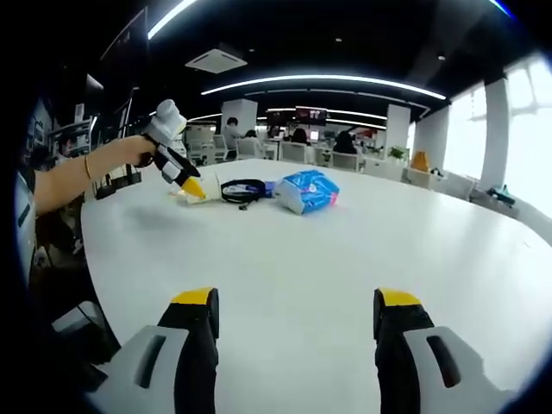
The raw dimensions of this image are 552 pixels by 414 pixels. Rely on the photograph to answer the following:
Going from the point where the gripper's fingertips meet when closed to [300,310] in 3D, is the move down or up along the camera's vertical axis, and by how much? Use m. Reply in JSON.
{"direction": "down", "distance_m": 0.049}

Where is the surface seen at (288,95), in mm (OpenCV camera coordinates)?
(-114, -3564, 4913)

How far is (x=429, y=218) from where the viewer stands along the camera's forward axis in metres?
0.432

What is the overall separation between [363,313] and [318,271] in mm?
85

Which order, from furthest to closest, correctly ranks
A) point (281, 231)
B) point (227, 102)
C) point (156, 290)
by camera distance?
point (227, 102) > point (281, 231) > point (156, 290)

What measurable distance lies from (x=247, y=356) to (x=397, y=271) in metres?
0.225

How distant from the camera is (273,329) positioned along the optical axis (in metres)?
0.143

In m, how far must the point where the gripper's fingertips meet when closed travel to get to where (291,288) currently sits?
0.079

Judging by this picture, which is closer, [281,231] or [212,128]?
[281,231]

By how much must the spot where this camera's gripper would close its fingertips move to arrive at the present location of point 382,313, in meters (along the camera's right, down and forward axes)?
(0.035, -0.001, -0.053)

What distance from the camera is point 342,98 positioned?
462.1 centimetres

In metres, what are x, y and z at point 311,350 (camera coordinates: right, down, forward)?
(0.017, 0.122, 0.122)

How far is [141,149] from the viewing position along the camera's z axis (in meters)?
0.241

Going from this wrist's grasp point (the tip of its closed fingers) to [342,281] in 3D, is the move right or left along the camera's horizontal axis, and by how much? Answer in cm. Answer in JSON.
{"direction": "right", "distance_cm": 5.2}

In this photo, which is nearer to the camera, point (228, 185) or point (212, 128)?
point (228, 185)

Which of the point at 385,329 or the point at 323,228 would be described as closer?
the point at 385,329

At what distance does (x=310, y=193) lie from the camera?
0.408 metres

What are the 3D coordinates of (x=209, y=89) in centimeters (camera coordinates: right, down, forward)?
(-248.7, -359.4, 417.5)

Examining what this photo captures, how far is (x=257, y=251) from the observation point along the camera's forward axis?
0.260 meters

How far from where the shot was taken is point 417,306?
7.2cm

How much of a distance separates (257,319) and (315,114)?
201.63 inches

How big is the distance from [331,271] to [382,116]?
5.788 metres

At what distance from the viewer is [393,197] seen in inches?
23.80

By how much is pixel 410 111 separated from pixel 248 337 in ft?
19.834

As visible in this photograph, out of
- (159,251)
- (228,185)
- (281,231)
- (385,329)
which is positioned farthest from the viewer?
(228,185)

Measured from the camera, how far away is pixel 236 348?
0.117 meters

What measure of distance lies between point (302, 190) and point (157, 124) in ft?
1.088
